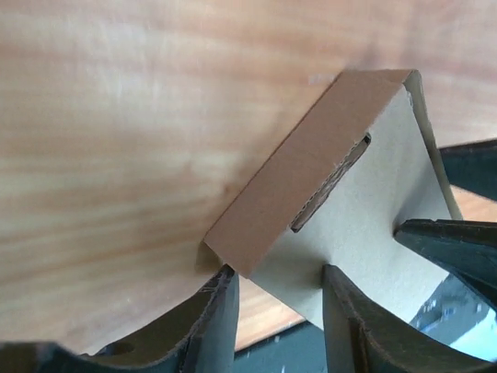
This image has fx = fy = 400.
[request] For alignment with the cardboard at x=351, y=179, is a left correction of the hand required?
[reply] No
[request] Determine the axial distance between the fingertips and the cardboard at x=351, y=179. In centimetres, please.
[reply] 1.6 centimetres
